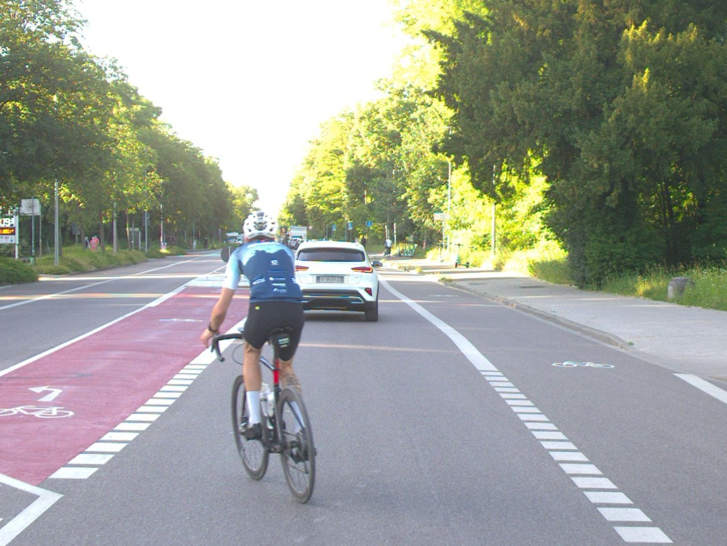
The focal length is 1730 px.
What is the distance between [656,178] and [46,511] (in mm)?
45317

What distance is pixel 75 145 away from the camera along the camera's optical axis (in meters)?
61.2

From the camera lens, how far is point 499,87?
4630cm

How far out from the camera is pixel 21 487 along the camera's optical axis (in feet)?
35.0

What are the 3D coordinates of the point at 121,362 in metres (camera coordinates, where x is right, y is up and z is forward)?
(-2.85, -1.05, 20.49)

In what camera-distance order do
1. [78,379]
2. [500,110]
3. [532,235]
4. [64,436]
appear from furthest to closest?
[532,235] > [500,110] > [78,379] > [64,436]

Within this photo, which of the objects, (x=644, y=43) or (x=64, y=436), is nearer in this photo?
(x=64, y=436)

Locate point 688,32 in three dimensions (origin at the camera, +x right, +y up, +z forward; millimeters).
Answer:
(8863, 6508, 47143)

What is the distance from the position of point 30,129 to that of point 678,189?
22641 millimetres

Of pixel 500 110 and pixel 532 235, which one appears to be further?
pixel 532 235

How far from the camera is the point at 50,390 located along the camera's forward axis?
55.3ft

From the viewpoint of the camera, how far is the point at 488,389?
18280mm

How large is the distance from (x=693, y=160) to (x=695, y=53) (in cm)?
423

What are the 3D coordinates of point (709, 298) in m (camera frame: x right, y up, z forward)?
(7.54, -0.56, 37.74)

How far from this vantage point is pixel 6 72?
198 feet

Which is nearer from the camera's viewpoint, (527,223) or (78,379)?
(78,379)

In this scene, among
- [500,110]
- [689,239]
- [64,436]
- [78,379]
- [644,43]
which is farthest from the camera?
[689,239]

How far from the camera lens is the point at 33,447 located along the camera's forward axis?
41.2 ft

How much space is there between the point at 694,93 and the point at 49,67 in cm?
2440

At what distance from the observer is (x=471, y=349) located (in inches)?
969

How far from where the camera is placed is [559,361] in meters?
22.7

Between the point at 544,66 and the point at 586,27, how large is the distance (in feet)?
5.45

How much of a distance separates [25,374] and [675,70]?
29333mm
